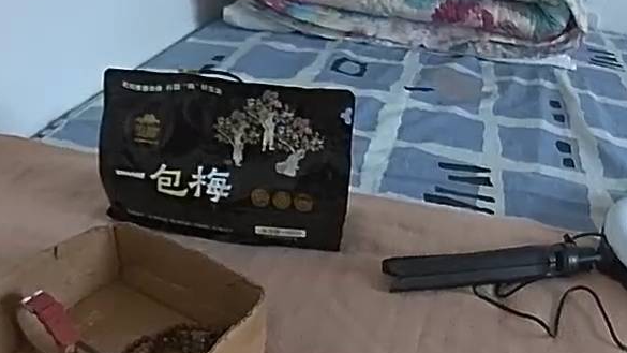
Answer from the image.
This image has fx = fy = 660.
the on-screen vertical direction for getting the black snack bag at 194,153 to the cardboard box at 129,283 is down
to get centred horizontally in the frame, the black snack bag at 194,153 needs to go right.
